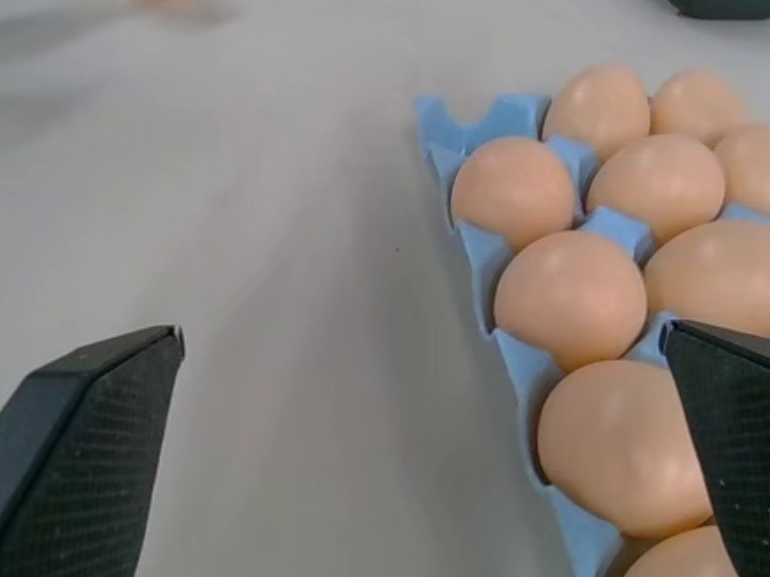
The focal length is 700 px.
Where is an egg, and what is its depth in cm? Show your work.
Pixel: (568, 295)
Edges: (515, 258), (636, 336)
Span in the image = √((636 − 515)² + (336 − 258)²) = 144 px
True span ≈ 3.8 cm
Depth = focal length × true span ÷ span in the image = 700 × 3.8 ÷ 144 = 18.5 cm
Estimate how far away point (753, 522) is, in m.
0.079
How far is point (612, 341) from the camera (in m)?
0.180
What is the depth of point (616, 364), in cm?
16.7
